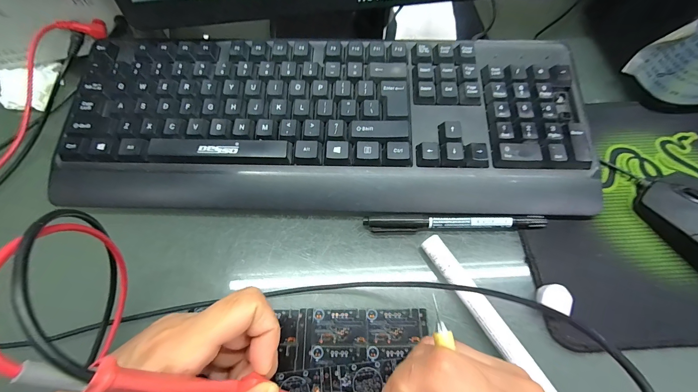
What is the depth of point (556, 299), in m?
0.221
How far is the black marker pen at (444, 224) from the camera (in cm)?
25.1
